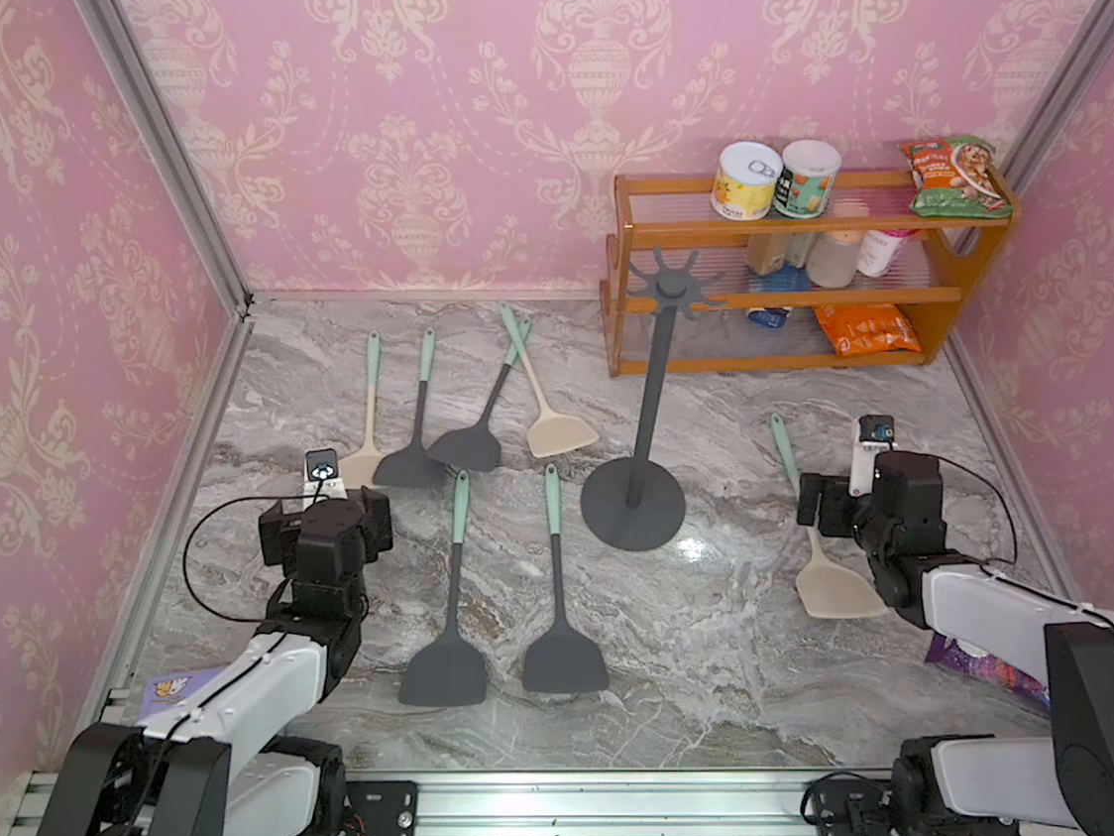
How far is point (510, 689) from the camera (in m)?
0.84
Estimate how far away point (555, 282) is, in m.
1.25
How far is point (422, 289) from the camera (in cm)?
125.4
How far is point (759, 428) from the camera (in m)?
1.06
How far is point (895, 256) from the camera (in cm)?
100.8
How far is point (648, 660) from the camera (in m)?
0.86
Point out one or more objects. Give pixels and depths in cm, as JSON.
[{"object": "mint grey ladle", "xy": [449, 669], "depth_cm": 85.5}, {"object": "mint grey solid spatula", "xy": [568, 658], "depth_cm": 83.5}, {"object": "pink lid white jar", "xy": [834, 257], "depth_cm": 100.7}, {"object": "white pink bottle", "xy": [880, 245], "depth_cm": 98.5}, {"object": "yellow pineapple can", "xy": [744, 187], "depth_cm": 87.6}]
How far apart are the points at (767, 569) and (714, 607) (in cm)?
9.0
